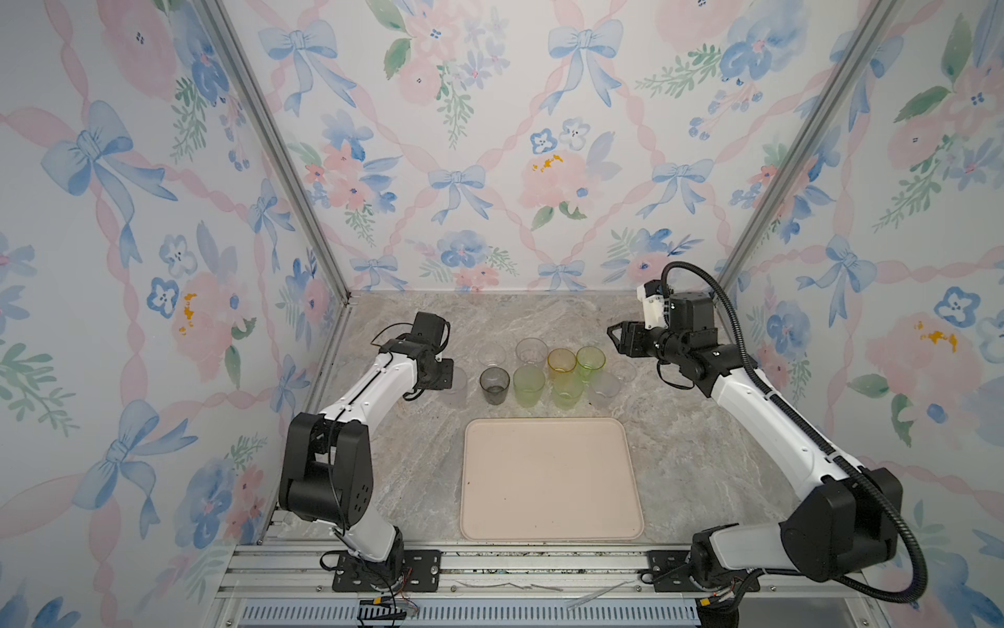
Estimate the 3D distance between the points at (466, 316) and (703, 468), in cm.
74.6
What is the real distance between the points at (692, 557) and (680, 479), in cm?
20.9
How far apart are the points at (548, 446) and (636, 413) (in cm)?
24.5
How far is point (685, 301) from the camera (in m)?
0.631
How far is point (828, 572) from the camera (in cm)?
42.3
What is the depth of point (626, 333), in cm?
74.8
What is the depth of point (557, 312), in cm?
120.4
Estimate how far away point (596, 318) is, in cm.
118.8
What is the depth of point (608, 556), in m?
0.790
